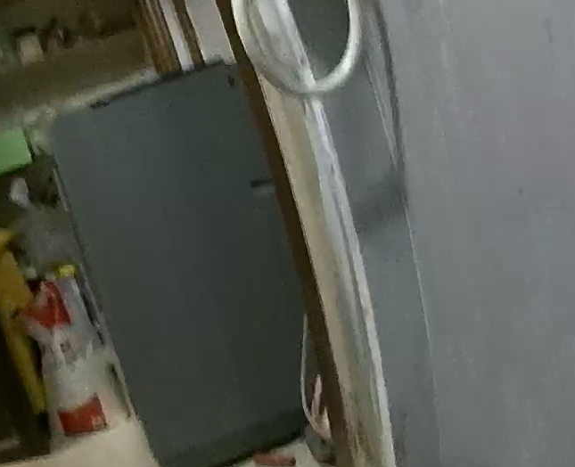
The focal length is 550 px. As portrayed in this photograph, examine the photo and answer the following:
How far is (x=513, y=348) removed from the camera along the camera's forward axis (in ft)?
2.083

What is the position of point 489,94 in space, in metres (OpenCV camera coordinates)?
(0.225, -0.159, 0.565)

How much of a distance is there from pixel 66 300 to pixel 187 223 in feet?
2.255

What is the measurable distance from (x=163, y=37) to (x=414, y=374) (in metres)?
1.528

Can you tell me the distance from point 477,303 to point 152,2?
1.653m

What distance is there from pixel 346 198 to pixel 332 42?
228mm

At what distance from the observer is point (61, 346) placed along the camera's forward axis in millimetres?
1509

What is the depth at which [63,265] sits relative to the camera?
5.365 feet

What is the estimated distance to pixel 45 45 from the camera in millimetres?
1830

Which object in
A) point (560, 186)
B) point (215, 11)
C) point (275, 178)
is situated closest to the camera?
point (560, 186)

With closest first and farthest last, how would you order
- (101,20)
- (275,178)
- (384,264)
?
(384,264) < (275,178) < (101,20)

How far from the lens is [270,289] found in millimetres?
1168

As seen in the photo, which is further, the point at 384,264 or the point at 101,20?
the point at 101,20

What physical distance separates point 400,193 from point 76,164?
61.4 cm

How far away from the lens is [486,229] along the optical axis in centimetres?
64.0

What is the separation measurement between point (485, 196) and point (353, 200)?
221 millimetres

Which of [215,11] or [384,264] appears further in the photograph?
[215,11]

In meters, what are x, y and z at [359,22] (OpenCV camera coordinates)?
(0.103, -0.279, 0.683)

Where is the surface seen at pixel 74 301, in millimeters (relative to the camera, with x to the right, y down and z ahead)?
(-647, 197, 1575)

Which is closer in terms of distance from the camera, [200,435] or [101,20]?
[200,435]

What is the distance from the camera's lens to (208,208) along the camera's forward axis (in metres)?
1.119

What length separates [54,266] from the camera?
5.349 ft

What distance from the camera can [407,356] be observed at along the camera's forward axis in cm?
83.8
